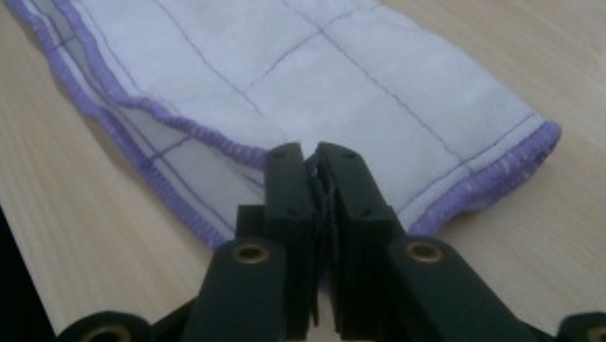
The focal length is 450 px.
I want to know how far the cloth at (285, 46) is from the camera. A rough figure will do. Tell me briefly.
Its depth is about 19 cm.
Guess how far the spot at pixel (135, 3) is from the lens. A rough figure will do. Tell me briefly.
Close to 20 cm.
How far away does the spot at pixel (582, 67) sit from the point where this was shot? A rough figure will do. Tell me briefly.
19 cm or so.
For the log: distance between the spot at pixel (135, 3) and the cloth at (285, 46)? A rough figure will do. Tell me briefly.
Roughly 8 cm.
